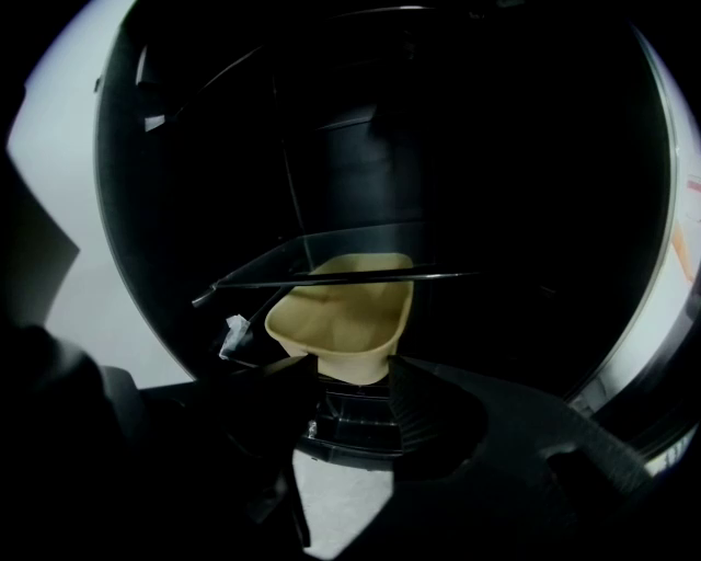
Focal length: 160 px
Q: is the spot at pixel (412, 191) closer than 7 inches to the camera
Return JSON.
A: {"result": false}
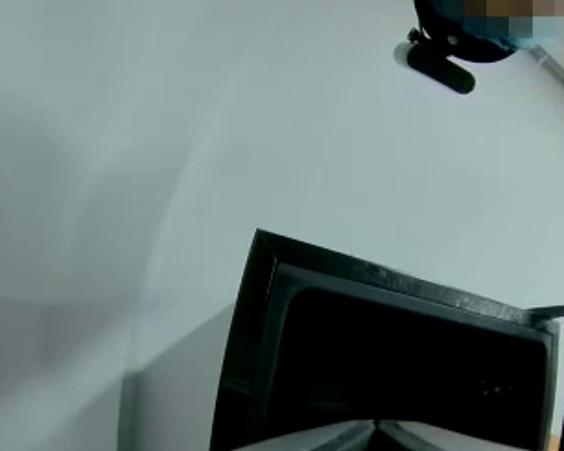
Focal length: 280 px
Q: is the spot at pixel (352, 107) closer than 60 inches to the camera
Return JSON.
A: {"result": true}
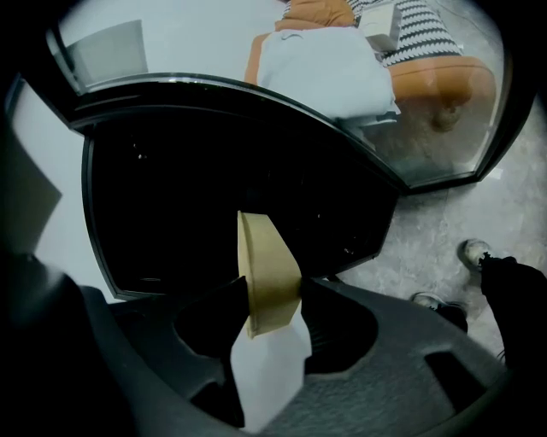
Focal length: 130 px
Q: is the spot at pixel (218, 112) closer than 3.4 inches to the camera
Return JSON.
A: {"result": false}
